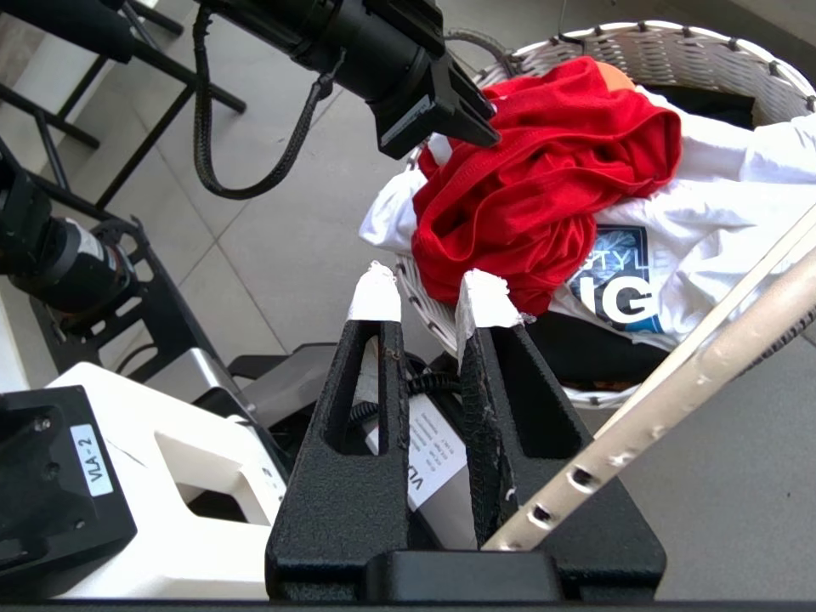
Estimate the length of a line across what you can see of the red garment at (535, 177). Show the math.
Physical size ≈ 22.2 cm
Edges: (427, 291), (619, 91)
Size in pixels = √((619 − 427)² + (291 − 91)²) = 277 px
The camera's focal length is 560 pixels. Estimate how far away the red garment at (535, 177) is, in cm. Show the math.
Distance = focal length × physical size / size in pixels = 560 × 22.2 / 277 = 44.9 cm
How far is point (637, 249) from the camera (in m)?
0.458
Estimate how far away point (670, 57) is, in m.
0.496
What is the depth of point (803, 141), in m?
0.386
